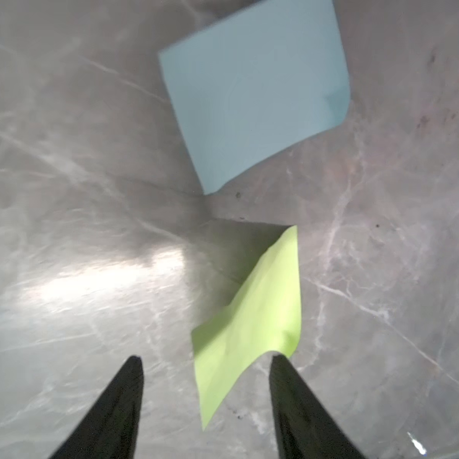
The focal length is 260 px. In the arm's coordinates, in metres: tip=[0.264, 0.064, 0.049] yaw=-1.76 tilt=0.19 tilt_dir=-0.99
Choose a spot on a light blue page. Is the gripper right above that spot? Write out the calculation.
Light blue page: at (255, 75)
Going straight down, the gripper lands at: (190, 299)
Gap right in the image ≈ 0.027 m
Gap up in the image ≈ 0.098 m
Image right, in the arm's axes = (cos(yaw), sin(yaw)) = (cos(-1.76), sin(-1.76)) = (-0.188, -0.982)
Image up, in the arm's axes = (-sin(yaw), cos(yaw)) = (0.982, -0.188)
Move = gap right × image right + gap up × image up = 0.027 × (-0.188, -0.982) + 0.098 × (0.982, -0.188) = (0.091, -0.045) m
Goal = tip + move = (0.264, 0.064) + (0.091, -0.045) = (0.355, 0.019) m
Distance to move = √(0.091² + (-0.045)²) = 0.102 m
Lined up (within 0.02 m)? 0.102 ≥ 0.02, so no
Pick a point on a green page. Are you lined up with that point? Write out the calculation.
Green page: at (268, 295)
Going straight down, the gripper lands at: (190, 299)
Gap right in the image ≈ 0.042 m
Gap up in the image ≈ 0.000 m
Image right, in the arm's axes = (cos(yaw), sin(yaw)) = (cos(-1.76), sin(-1.76)) = (-0.188, -0.982)
Image up, in the arm's axes = (-sin(yaw), cos(yaw)) = (0.982, -0.188)
Move = gap right × image right + gap up × image up = 0.042 × (-0.188, -0.982) + 0.000 × (0.982, -0.188) = (-0.008, -0.041) m
Goal = tip + move = (0.264, 0.064) + (-0.008, -0.041) = (0.256, 0.023) m
Distance to move = √((-0.008)² + (-0.041)²) = 0.042 m
Lined up (within 0.02 m)? 0.042 ≥ 0.02, so no
